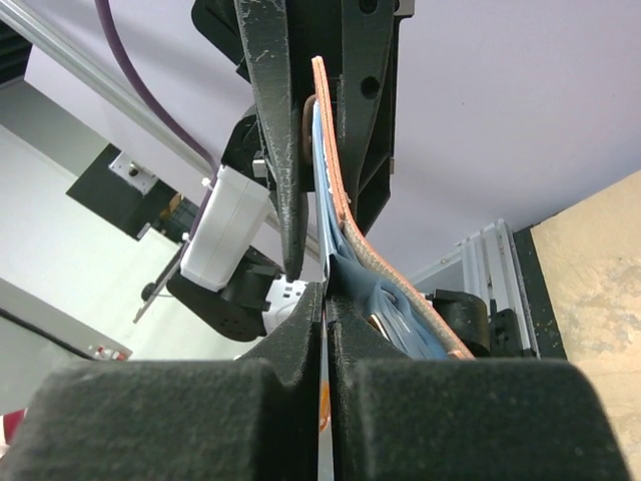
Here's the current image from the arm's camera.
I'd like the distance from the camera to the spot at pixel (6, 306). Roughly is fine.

231 cm.

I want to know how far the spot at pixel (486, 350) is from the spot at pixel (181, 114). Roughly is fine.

60 cm.

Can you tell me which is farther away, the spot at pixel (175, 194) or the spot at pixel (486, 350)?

The spot at pixel (175, 194).

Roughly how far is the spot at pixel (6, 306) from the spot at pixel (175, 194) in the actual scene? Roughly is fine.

192 cm.

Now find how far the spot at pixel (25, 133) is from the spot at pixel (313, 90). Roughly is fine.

338 cm.

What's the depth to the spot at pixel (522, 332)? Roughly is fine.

53 cm.

